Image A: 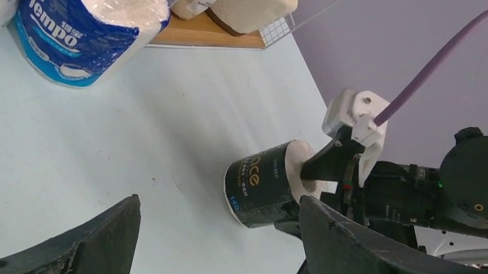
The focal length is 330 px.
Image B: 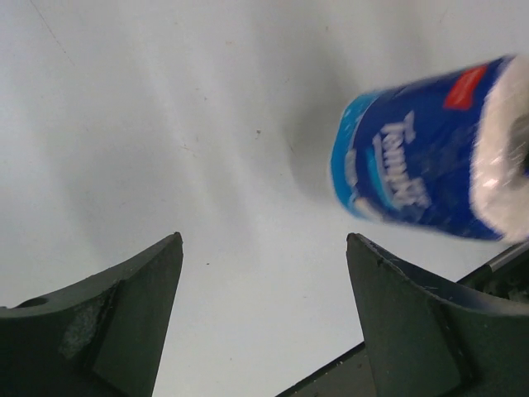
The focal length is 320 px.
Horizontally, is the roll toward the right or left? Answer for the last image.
right
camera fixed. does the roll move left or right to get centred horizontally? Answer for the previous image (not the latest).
right
